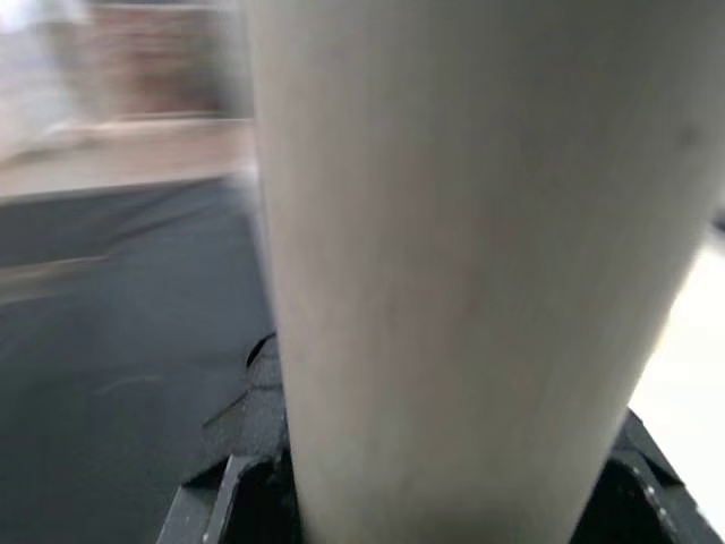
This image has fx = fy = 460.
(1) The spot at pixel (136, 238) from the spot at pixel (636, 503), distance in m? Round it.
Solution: 0.45
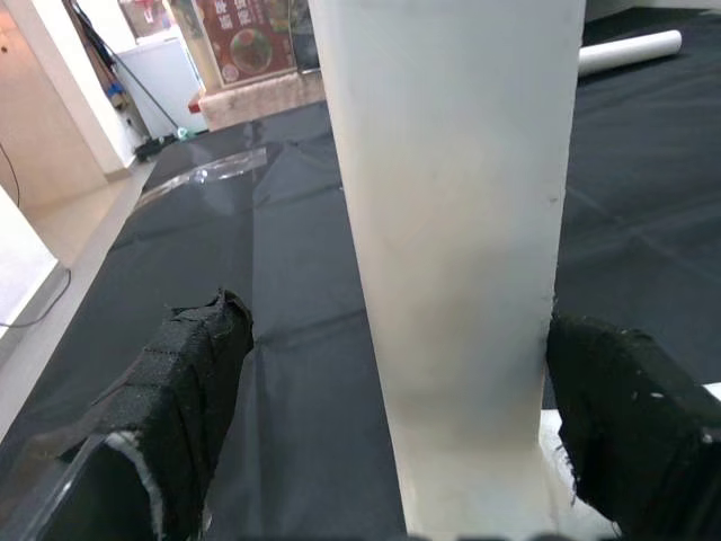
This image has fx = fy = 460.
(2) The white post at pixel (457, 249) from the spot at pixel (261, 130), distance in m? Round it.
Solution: 0.63
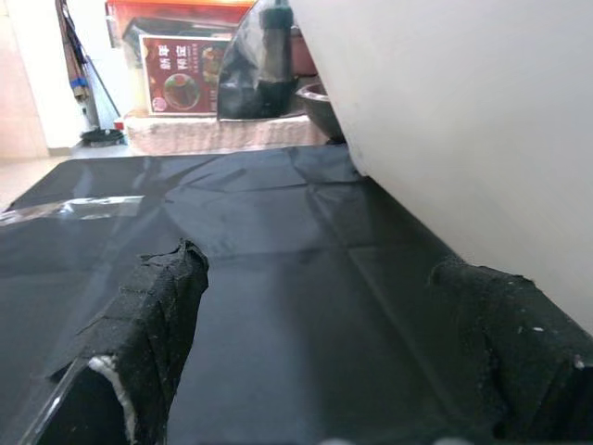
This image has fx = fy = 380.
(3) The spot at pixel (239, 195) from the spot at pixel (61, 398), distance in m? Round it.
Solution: 0.45
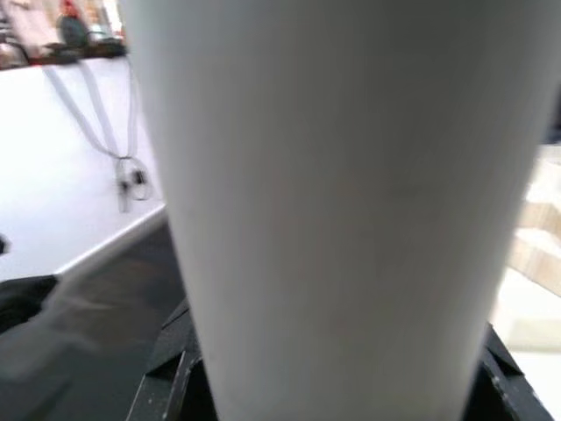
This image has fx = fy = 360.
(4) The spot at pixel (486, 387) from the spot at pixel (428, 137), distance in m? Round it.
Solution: 0.05
